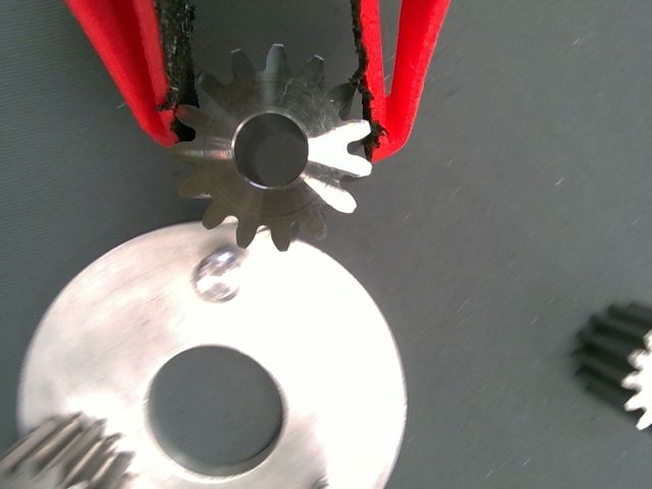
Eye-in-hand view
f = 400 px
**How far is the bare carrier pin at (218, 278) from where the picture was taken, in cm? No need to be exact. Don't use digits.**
thirteen centimetres

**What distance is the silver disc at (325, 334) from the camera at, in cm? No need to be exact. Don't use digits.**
fourteen centimetres

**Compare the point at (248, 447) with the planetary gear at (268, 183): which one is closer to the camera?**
the planetary gear at (268, 183)

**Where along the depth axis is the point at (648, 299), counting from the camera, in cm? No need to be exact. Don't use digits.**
fifteen centimetres

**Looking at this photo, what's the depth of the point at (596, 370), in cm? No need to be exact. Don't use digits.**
fifteen centimetres

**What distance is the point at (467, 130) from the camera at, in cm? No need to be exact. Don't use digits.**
fourteen centimetres

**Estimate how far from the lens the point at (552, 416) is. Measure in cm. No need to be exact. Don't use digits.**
fifteen centimetres

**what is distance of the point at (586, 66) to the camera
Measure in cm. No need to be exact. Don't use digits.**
fourteen centimetres

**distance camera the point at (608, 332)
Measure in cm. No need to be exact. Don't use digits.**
fourteen centimetres

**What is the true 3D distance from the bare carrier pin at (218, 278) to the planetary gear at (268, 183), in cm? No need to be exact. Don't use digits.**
six centimetres

